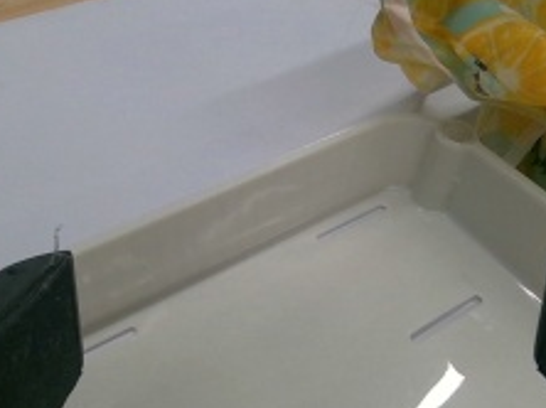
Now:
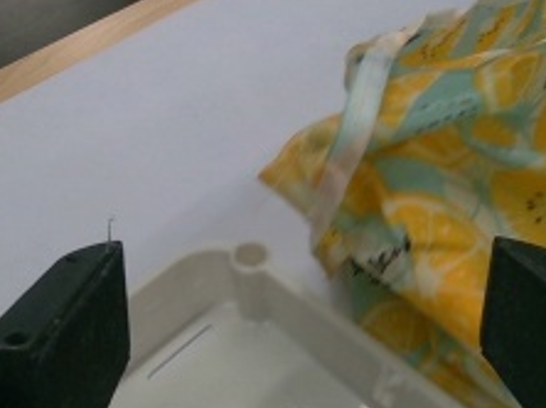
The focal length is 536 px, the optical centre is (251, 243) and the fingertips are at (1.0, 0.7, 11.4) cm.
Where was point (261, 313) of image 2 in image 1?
[442, 203]
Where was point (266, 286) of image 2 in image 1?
[468, 167]
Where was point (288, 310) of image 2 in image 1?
[481, 198]
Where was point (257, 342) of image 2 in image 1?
[429, 231]
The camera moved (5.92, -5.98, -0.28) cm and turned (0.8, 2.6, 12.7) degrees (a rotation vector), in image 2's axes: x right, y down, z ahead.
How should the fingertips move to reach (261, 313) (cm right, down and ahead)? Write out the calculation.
Same point in image 1: (442, 203)
Lens distortion: small
Without the rotation = (442, 203) rotated by (-0.8, -2.6, -12.7) degrees = (403, 173)
Parallax in x = 403 - 261 = 142 px
Pixels from centre = 403 - 251 = 152 px
Depth = (focal length · move right - pixels from centre · move ahead) / parallax = (536 · 5.92 - 152 · (-0.28)) / 142 = (3173.12 - (-42.56)) / 142 = 3215.68 / 142 = 22.6 cm
Right of the camera = (x - centre x) · depth / focal length = (261 - 251) · 22.6 / 536 = 0.4 cm
Down from the camera = (y - centre y) · depth / focal length = (313 - 243) · 22.6 / 536 = 3.0 cm
From the fingertips = (right, down, depth) - fingertips = (0.4, 3.0, 22.6) - (1.0, 0.7, 11.4) = (-0.6, 2.3, 11.2) cm
Between the fingers? no
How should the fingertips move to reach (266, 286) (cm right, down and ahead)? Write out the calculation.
Same point in image 1: (468, 167)
Lens distortion: small
Without the rotation = (468, 167) rotated by (-0.8, -2.6, -12.7) degrees = (419, 133)
Parallax in x = 419 - 266 = 153 px
Pixels from centre = 419 - 251 = 168 px
Depth = (focal length · move right - pixels from centre · move ahead) / parallax = (536 · 5.92 - 168 · (-0.28)) / 153 = (3173.12 - (-47.04)) / 153 = 3220.16 / 153 = 21.0 cm
Right of the camera = (x - centre x) · depth / focal length = (266 - 251) · 21.0 / 536 = 0.6 cm
Down from the camera = (y - centre y) · depth / focal length = (286 - 243) · 21.0 / 536 = 1.7 cm
From the fingertips = (right, down, depth) - fingertips = (0.6, 1.7, 21.0) - (1.0, 0.7, 11.4) = (-0.4, 1.0, 9.6) cm
Between the fingers? no
